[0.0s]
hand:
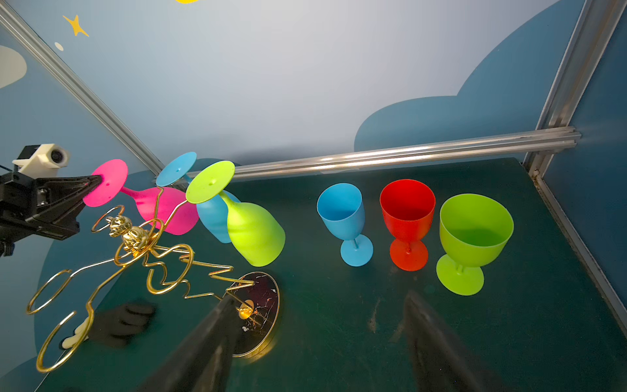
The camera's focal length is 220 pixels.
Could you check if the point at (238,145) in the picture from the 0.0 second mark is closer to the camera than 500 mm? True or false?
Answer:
False
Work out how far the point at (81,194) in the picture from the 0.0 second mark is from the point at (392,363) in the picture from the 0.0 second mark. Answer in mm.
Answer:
541
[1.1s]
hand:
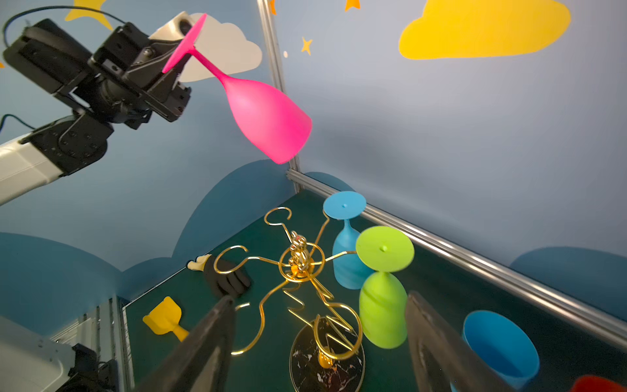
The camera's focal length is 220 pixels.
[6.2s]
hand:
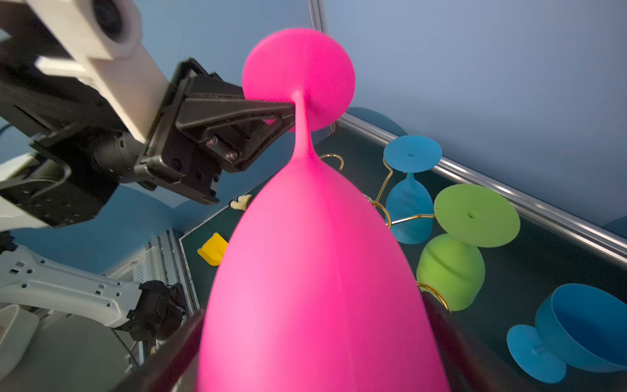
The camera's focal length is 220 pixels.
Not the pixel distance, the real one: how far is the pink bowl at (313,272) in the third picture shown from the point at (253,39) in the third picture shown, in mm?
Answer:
741
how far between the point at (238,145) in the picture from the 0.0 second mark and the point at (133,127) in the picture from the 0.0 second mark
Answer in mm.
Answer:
400
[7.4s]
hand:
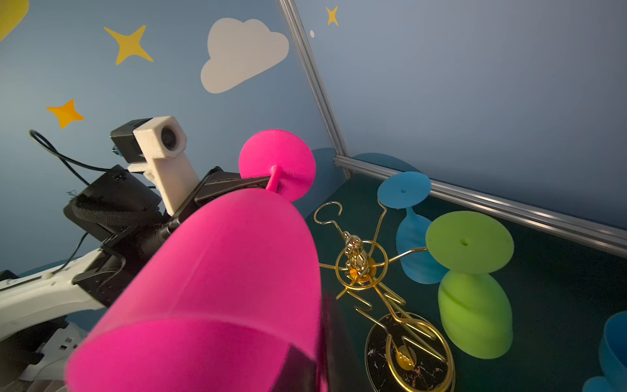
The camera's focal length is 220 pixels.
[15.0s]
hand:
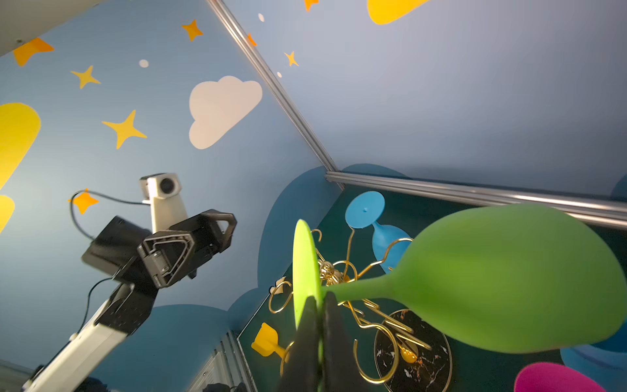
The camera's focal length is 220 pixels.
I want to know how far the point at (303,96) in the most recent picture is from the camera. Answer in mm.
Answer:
796
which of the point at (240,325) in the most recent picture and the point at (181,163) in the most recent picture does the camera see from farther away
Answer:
point at (240,325) in the most recent picture
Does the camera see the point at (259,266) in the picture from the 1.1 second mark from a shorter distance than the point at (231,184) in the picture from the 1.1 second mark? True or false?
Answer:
True
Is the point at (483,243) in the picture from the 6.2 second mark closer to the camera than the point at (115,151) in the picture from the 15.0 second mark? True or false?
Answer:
True
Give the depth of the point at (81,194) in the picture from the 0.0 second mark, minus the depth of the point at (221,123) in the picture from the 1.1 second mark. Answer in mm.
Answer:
-443
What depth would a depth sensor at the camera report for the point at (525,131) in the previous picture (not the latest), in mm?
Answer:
422
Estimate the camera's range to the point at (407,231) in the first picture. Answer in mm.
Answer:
354
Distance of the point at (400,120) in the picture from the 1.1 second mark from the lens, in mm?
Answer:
567
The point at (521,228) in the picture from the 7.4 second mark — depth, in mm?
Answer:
515
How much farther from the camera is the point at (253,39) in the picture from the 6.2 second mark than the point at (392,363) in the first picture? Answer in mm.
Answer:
294
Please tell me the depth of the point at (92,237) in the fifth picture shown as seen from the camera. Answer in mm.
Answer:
619
